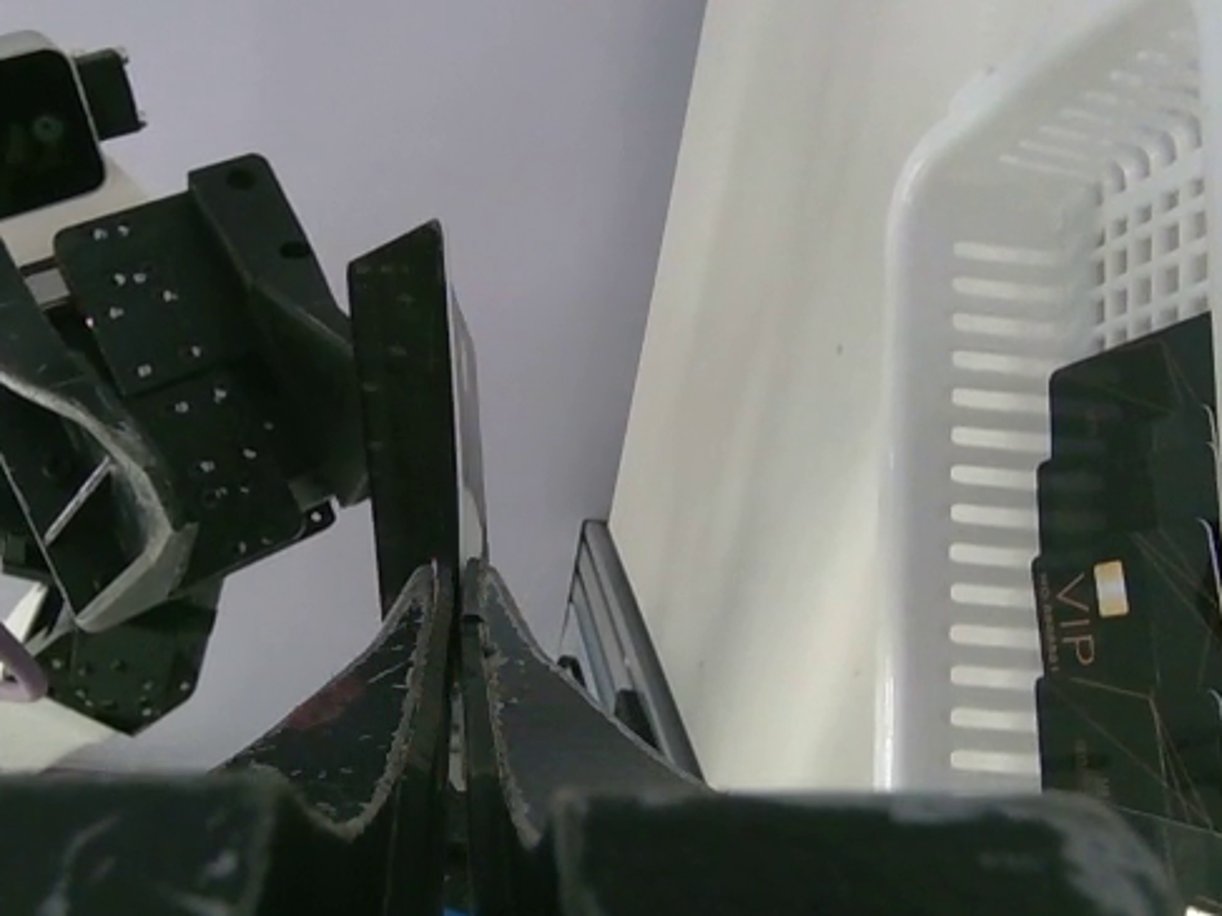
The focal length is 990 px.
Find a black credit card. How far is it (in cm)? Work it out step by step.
Pixel: (1130, 606)
Opposite edges: (1121, 536), (1138, 690)
Size in the image = √((1138 - 1121)² + (690 - 536)²) = 155 px
True size ≈ 3.2 cm
Depth = focal length × true size / size in the image = 990 × 3.2 / 155 = 20.4 cm
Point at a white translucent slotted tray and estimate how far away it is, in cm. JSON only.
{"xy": [1097, 197], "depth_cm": 23.5}
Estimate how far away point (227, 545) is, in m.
0.24
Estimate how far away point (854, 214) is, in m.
0.37
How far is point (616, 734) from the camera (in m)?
0.09
